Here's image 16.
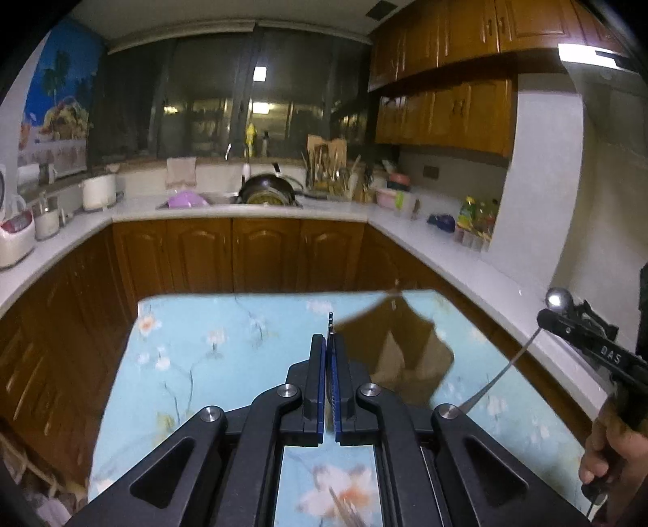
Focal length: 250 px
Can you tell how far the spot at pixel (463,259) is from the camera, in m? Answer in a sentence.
In this image, the depth of the spot at pixel (463,259) is roughly 0.852 metres.

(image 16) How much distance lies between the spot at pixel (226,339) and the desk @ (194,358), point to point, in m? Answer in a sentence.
The Euclidean distance from the spot at pixel (226,339) to the desk @ (194,358) measures 0.069 metres.

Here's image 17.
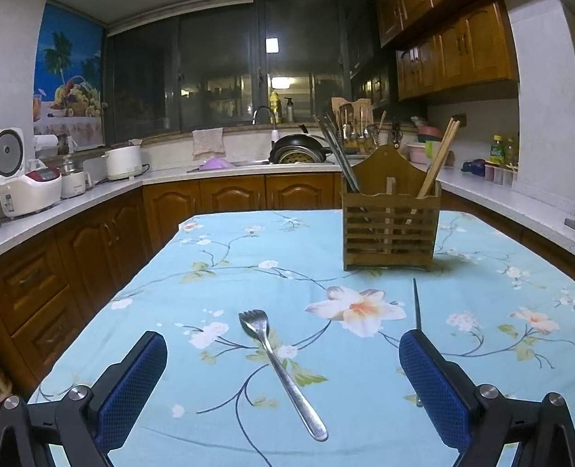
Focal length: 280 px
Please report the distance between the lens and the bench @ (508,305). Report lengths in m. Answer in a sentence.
Looking through the camera, the bench @ (508,305) is about 0.291 metres away.

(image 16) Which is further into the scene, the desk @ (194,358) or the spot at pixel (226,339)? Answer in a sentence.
Looking at the desk @ (194,358) and the spot at pixel (226,339), the one further back is the spot at pixel (226,339).

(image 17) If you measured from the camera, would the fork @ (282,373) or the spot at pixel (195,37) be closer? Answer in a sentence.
Measured from the camera, the closer of the fork @ (282,373) and the spot at pixel (195,37) is the fork @ (282,373).

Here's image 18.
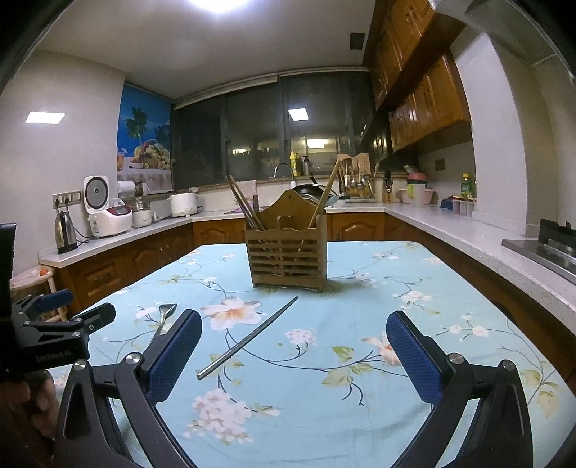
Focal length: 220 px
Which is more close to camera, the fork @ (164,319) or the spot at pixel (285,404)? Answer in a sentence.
Weighing the fork @ (164,319) against the spot at pixel (285,404) for camera distance, the nearer is the spot at pixel (285,404).

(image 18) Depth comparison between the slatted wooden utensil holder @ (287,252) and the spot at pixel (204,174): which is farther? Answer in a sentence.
When the slatted wooden utensil holder @ (287,252) and the spot at pixel (204,174) are compared by camera distance, the farther is the spot at pixel (204,174).

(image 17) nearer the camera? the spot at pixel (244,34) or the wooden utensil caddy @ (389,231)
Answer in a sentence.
Of the wooden utensil caddy @ (389,231) and the spot at pixel (244,34), the one nearer the lens is the wooden utensil caddy @ (389,231).

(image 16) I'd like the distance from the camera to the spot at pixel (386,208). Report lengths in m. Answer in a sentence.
Judging by eye, the spot at pixel (386,208) is 1.619 metres from the camera.

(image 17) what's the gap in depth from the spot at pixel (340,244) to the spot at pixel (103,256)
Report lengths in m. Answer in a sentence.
Behind the spot at pixel (340,244), at a greater camera distance, sits the spot at pixel (103,256), by 0.561 metres.

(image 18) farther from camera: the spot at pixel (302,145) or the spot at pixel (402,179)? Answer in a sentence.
Between the spot at pixel (402,179) and the spot at pixel (302,145), the one that lies farther from the camera is the spot at pixel (302,145).

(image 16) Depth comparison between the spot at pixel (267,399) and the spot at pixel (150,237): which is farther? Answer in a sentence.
Of the pair the spot at pixel (267,399) and the spot at pixel (150,237), the one farther out is the spot at pixel (150,237).

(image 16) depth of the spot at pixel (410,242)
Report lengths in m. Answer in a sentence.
Along the camera's viewing axis, the spot at pixel (410,242) is 0.978 metres out.

